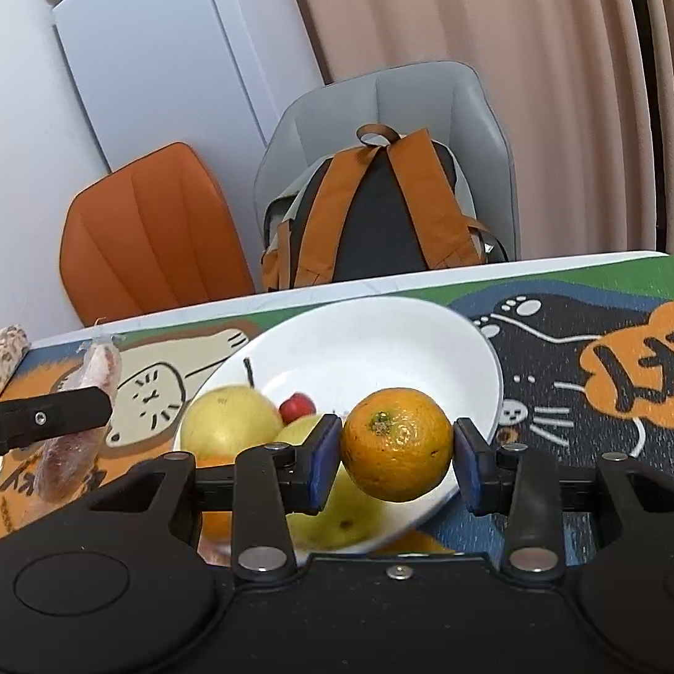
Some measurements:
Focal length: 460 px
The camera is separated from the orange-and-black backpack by 652 millimetres.
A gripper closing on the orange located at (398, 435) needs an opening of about 32 millimetres.
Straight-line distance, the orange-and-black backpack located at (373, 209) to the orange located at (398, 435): 563 millimetres.
